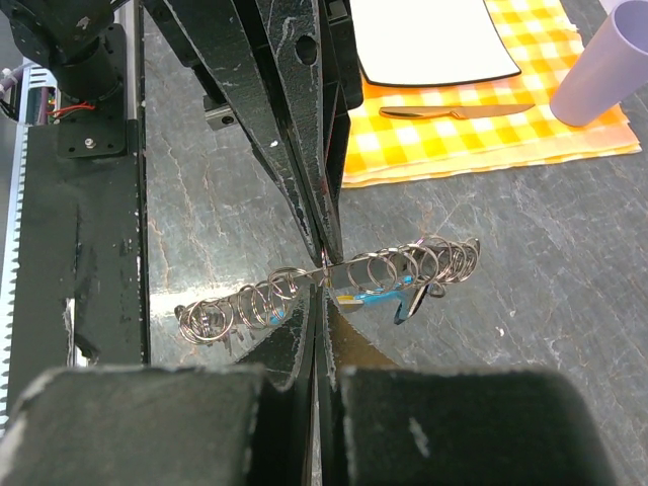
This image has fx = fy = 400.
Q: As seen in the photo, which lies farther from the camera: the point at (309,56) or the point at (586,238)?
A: The point at (586,238).
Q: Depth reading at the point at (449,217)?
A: 455 mm.
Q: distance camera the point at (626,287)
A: 444 mm.
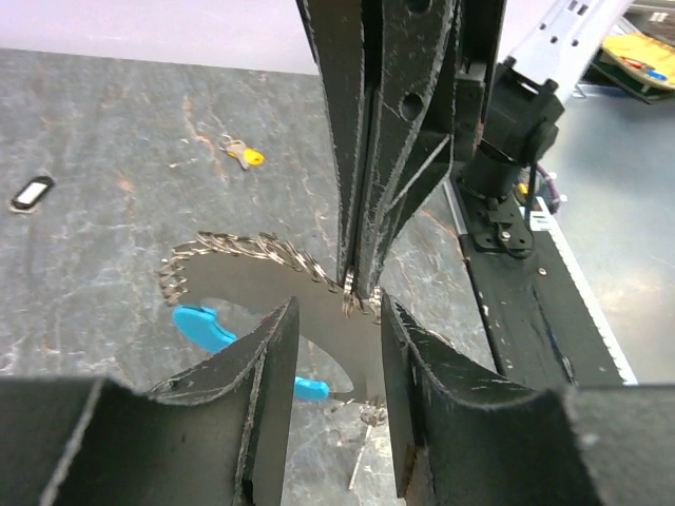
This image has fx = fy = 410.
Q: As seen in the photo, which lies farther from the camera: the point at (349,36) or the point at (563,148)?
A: The point at (563,148).
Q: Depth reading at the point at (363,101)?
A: 144 mm.
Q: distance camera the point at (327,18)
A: 130 mm.
